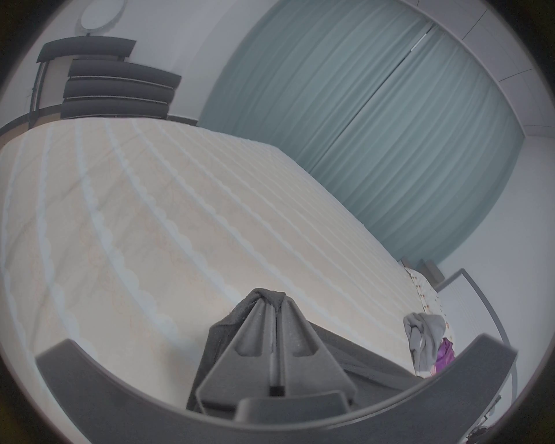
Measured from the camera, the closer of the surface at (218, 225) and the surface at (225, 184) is the surface at (218, 225).
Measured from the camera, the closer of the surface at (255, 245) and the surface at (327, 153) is the surface at (255, 245).
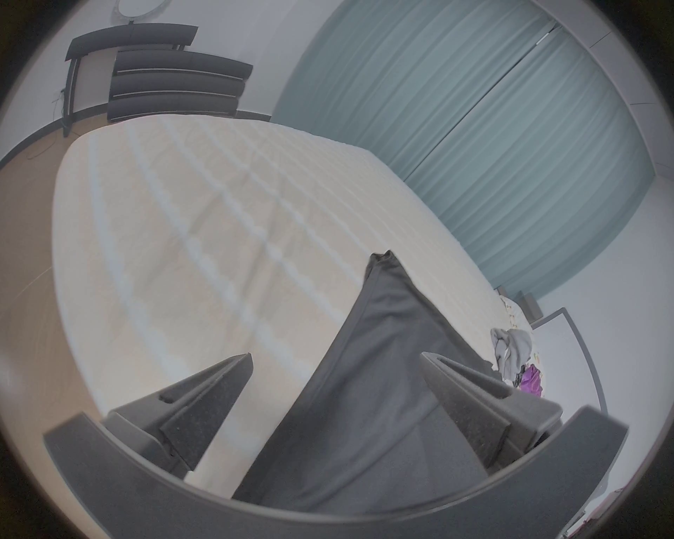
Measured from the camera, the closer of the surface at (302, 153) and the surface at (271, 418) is the surface at (271, 418).
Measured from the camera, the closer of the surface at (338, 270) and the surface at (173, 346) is the surface at (173, 346).
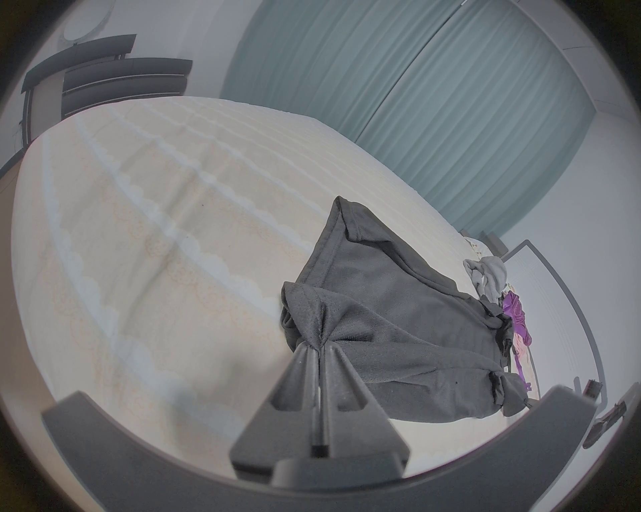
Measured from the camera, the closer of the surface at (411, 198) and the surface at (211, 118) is the surface at (211, 118).
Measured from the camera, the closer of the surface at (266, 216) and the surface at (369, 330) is the surface at (369, 330).
